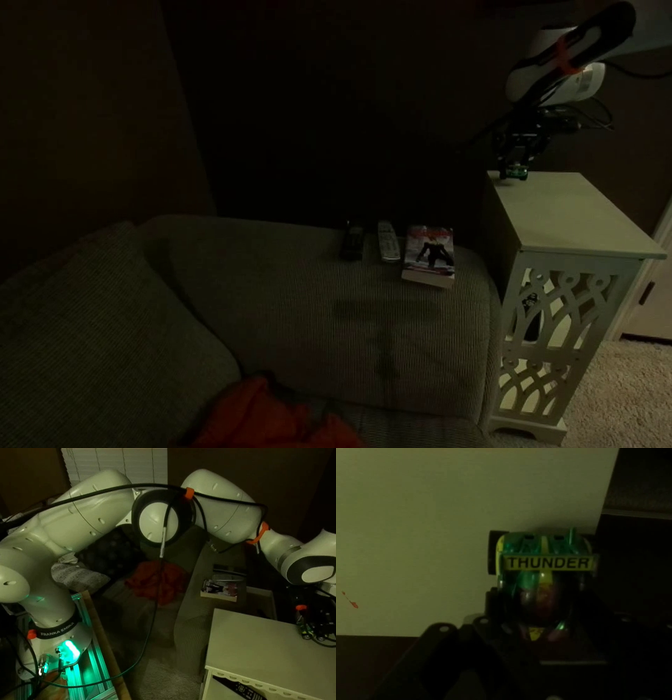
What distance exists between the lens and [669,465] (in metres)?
0.880

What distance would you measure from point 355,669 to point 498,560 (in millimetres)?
280

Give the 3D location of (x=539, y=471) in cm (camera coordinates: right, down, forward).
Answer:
(2.3, -6.6, 16.6)

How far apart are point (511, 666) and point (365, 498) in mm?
154

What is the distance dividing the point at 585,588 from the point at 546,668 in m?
0.081

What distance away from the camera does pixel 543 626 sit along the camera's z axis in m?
0.156

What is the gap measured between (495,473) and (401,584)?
0.117m

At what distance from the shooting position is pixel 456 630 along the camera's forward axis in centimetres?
11.8

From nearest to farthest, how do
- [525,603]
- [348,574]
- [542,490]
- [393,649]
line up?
[525,603] → [542,490] → [348,574] → [393,649]

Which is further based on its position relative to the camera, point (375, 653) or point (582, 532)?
point (375, 653)

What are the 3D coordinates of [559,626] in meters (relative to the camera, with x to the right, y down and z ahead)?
(0.033, 0.032, 0.157)

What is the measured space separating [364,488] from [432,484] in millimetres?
46

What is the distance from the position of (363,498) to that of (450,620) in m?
0.122

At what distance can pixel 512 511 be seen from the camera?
18.0cm

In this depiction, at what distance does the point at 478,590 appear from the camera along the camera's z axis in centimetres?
21.6

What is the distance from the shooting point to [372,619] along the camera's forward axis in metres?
0.230

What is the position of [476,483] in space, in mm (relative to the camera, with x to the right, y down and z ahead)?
(-18, -59, 169)

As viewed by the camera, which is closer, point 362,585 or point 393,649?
point 362,585

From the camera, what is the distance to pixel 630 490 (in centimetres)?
91.8

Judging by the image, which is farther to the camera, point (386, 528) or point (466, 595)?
point (466, 595)

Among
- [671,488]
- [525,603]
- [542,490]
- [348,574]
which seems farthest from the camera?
[671,488]

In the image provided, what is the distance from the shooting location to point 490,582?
21.1 cm

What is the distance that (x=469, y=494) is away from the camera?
0.565ft
